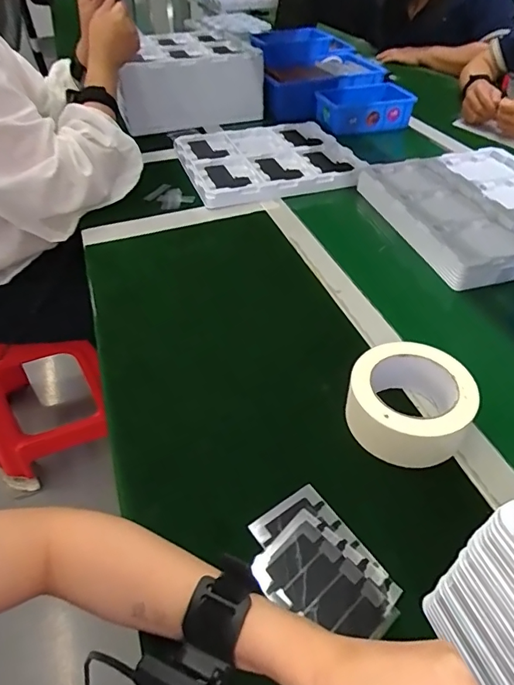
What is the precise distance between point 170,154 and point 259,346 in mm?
593

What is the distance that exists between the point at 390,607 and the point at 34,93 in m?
1.257

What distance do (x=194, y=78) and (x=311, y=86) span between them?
267mm

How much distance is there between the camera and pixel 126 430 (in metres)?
0.465

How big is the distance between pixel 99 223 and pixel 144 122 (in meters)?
0.459

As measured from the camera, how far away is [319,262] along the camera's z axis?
0.648 m

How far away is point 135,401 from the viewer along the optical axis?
48.4 centimetres

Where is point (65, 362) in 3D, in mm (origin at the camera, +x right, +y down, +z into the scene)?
(-614, 63, 1466)

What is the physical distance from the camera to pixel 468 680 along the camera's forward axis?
0.223 m

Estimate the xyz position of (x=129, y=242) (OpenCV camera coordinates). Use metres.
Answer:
(-0.201, -0.158, 0.724)

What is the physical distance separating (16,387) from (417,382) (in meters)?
1.322

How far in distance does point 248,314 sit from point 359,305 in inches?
5.46

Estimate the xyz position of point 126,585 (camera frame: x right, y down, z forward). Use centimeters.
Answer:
(-8.5, 15.9, 29.9)

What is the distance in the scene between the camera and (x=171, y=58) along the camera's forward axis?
1.041 metres

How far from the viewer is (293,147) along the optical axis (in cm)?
91.6

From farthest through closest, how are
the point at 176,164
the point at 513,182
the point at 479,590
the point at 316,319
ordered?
1. the point at 176,164
2. the point at 513,182
3. the point at 316,319
4. the point at 479,590

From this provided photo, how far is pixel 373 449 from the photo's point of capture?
42.7 centimetres

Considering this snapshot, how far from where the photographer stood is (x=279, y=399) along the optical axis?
48.4cm

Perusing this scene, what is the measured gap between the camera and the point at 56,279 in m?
0.823

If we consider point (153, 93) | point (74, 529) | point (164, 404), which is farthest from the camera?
point (153, 93)

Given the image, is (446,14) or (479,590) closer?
(479,590)

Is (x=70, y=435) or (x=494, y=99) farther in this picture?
(x=70, y=435)
